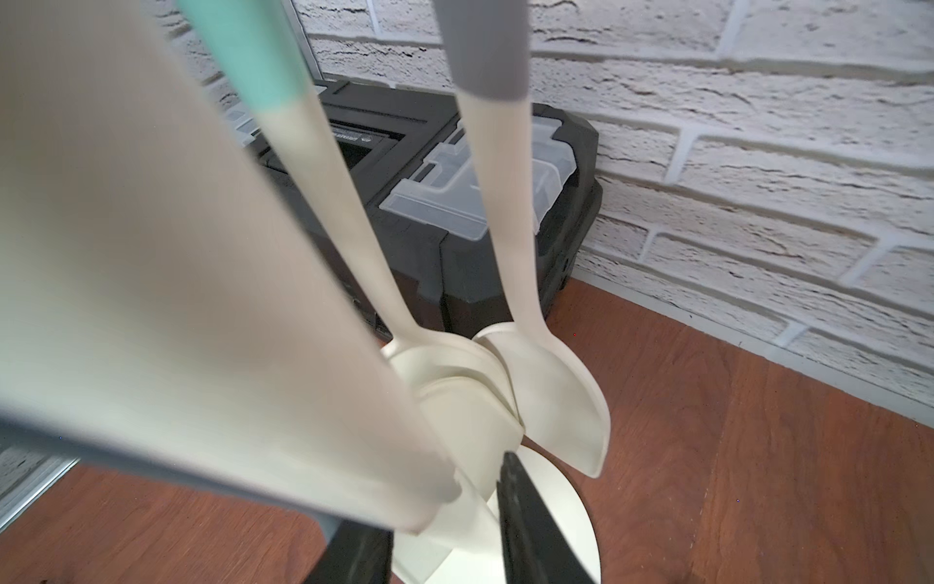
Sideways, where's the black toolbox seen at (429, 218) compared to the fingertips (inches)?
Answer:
For the black toolbox seen at (429, 218): 0.6 in to the left.
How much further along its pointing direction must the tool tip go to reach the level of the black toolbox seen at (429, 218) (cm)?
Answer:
14.2 cm.
